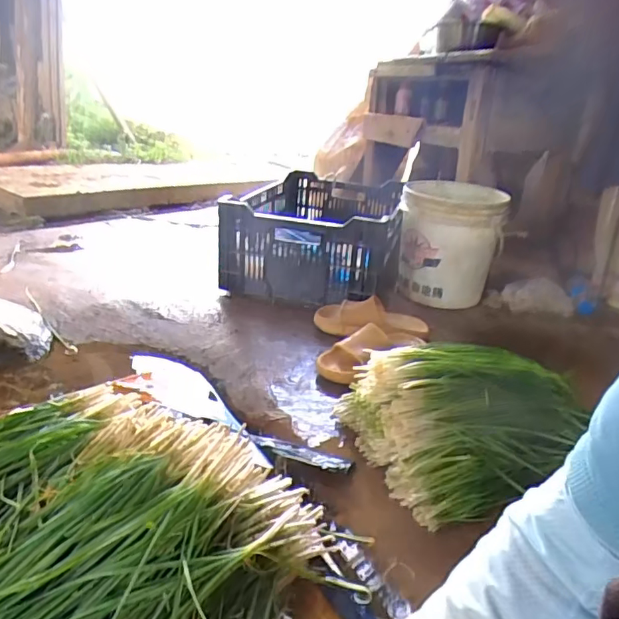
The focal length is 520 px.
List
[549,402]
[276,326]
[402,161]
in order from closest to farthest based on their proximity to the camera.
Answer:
[549,402]
[276,326]
[402,161]

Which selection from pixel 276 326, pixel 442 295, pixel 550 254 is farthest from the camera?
pixel 550 254

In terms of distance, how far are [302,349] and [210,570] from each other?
1.932 ft

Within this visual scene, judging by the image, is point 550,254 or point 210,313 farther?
point 550,254

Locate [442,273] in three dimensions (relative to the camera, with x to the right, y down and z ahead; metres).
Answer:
(0.344, -0.093, 1.334)

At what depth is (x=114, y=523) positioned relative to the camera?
22.25 inches

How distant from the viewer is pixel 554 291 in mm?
1442

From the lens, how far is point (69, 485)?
59.8 centimetres

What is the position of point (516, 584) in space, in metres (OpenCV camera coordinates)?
(0.136, 0.181, 0.341)

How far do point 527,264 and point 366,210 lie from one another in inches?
23.06

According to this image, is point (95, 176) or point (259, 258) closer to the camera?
point (259, 258)

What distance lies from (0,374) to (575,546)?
0.999m

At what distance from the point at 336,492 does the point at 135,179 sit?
2.109 m

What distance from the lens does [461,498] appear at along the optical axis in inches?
27.21

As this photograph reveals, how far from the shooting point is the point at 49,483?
2.007ft

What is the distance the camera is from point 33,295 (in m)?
1.218

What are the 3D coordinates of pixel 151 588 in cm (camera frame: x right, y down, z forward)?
(-16.0, 28.3, 52.5)

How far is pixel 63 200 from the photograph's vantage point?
203.6 cm

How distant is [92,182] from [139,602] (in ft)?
6.755

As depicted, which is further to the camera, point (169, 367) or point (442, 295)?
point (442, 295)

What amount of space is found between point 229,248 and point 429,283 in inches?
20.43

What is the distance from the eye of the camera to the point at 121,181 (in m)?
2.388

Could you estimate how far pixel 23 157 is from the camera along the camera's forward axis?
2.121 m
